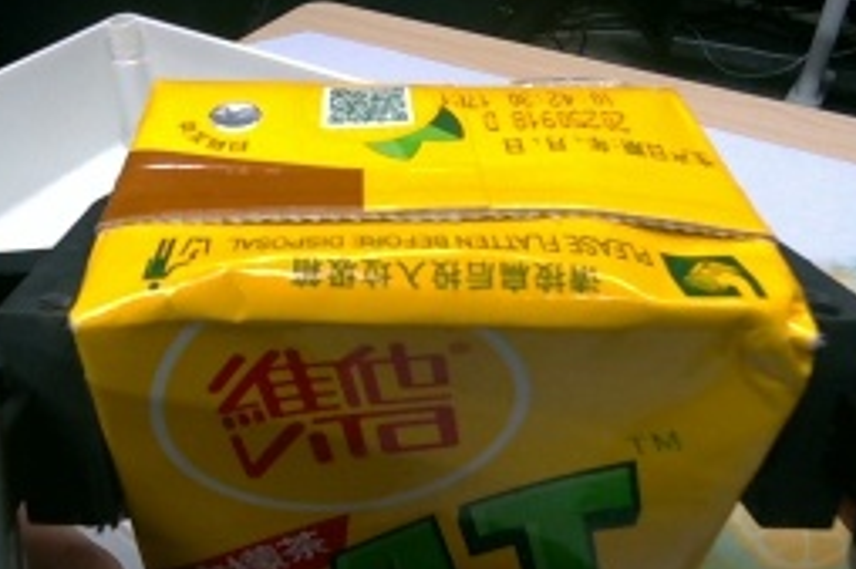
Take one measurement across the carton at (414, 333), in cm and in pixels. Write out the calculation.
Actual span ~ 5.6 cm
Endpoints: (72, 333), (817, 333)
Apparent span = 817 - 72 = 745 px
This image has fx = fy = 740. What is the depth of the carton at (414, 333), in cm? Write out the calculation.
Depth = focal length * actual span / apparent span = 740 * 5.6 / 745 = 5.6 cm
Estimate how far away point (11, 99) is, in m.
0.404
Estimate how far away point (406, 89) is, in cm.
7.5
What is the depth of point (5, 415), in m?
0.064
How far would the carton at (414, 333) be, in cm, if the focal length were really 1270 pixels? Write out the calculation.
Depth = focal length * actual span / apparent span = 1270 * 5.6 / 745 = 9.5 cm
